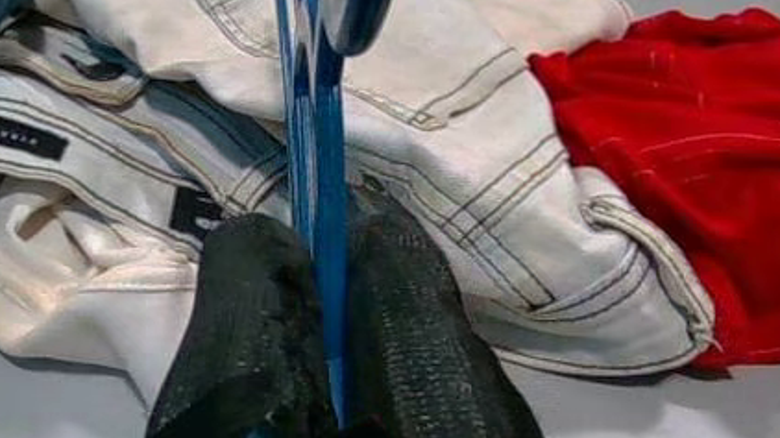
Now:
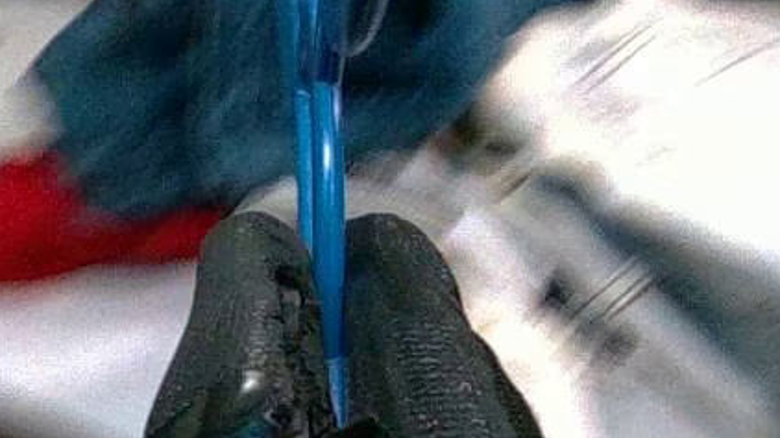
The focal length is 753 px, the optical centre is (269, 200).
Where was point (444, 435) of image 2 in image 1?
on the gripper
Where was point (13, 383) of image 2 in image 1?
out of view
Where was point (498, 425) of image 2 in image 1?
on the gripper
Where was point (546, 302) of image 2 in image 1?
[167, 231]
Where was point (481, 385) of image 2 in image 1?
on the gripper
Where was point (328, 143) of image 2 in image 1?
moved
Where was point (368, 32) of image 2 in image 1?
on the gripper
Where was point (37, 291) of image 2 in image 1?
out of view
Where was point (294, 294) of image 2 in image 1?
on the gripper
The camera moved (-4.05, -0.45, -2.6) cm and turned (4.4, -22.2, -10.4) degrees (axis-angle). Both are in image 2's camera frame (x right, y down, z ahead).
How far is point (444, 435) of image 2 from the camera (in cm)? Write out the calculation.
Same point in image 1: it moves with the camera, so can't triangulate
Estimated depth ≈ 5.8 cm
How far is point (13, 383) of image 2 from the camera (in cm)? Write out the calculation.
Same point in image 1: out of view, so can't triangulate
Estimated depth ≈ 27.0 cm
